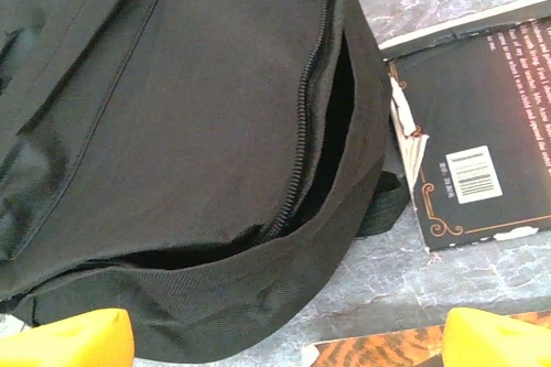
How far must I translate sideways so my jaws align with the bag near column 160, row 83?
Left by 7.7 centimeters.
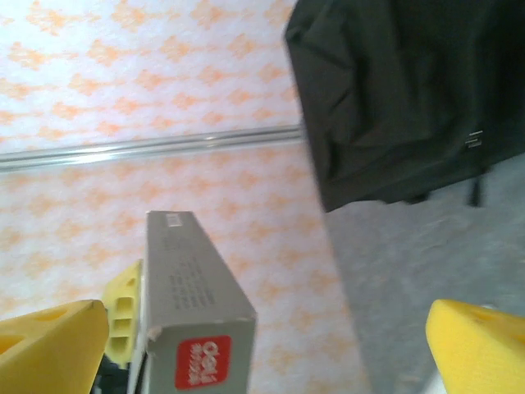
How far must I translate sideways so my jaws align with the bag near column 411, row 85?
Right by 11.8 centimeters.
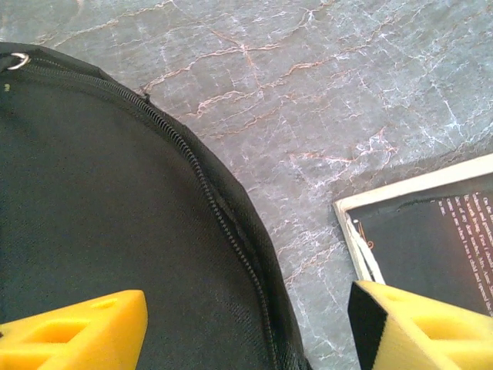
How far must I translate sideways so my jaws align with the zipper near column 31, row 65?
Left by 11.8 centimeters.
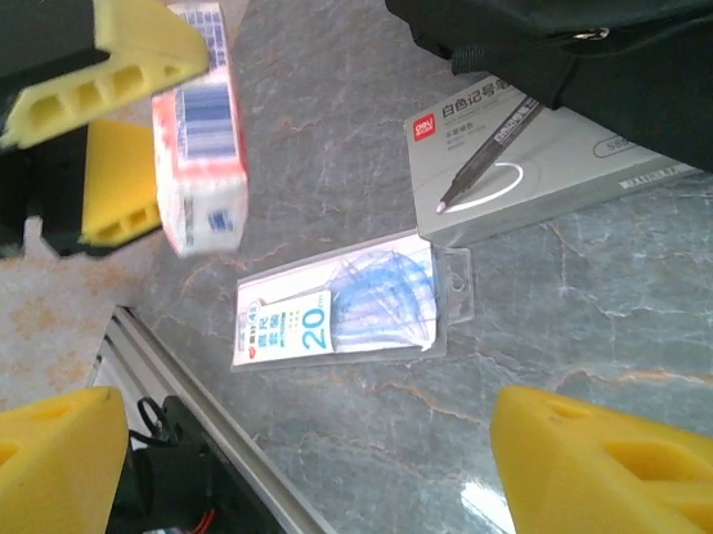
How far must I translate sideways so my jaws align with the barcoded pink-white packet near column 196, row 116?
Left by 3.4 centimeters.
